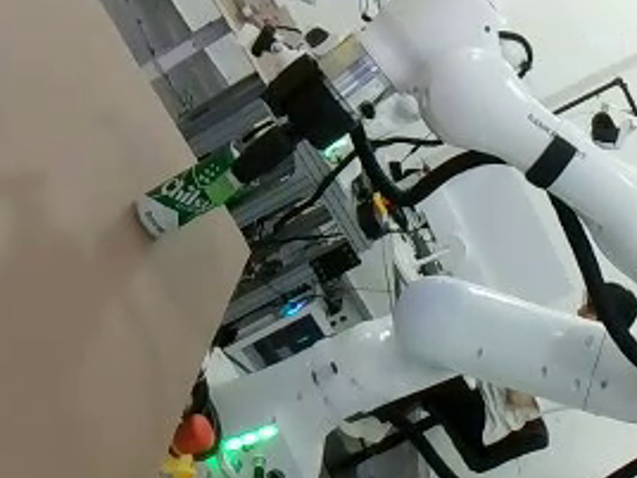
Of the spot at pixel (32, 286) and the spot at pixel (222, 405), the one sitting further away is the spot at pixel (222, 405).
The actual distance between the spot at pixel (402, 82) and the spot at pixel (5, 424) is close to 492 millimetres.
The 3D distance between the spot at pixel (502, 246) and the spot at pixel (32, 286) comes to 2288 millimetres.
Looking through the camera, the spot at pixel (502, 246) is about 2784 millimetres away.
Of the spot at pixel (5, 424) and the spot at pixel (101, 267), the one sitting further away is the spot at pixel (101, 267).
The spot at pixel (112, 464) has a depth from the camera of 646 millimetres.
